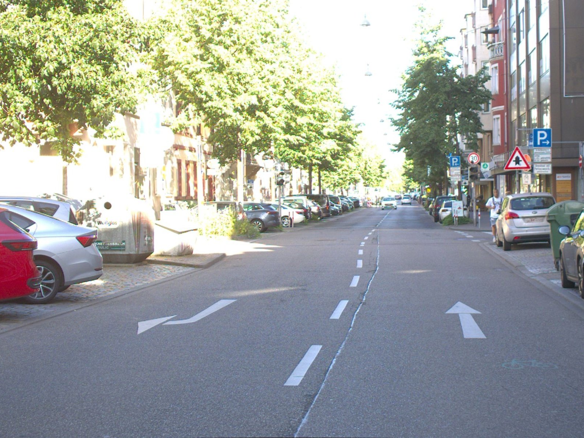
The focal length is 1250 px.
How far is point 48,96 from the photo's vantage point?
2890 cm

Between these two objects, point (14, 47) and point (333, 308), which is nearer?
point (333, 308)

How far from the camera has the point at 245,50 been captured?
50897mm

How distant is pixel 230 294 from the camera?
803 inches

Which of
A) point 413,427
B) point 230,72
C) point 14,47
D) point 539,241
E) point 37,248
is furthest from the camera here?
point 230,72

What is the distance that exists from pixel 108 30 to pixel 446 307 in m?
9.58

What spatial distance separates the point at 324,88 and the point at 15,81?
50082 millimetres

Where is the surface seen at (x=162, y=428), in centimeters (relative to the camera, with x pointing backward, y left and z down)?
(-844, 88, 141)

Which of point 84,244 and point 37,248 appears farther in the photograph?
point 84,244

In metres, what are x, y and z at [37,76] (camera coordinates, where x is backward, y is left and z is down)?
(-25.07, 5.11, -2.83)

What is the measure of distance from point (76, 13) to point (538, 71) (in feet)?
168

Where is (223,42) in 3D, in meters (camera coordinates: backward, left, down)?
(-51.28, 2.80, -7.18)

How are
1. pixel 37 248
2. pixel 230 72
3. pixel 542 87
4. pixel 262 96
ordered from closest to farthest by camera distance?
pixel 37 248 → pixel 230 72 → pixel 262 96 → pixel 542 87

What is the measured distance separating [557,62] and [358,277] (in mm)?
41690

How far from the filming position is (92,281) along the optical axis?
1821 centimetres

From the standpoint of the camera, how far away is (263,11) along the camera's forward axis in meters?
50.4

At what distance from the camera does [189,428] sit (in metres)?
8.35

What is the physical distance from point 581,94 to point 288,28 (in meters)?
14.6

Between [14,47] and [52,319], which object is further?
[14,47]

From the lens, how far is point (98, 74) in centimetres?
2355

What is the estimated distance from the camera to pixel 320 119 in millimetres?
74296

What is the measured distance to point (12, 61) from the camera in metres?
26.5

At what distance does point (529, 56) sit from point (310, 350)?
6783 cm
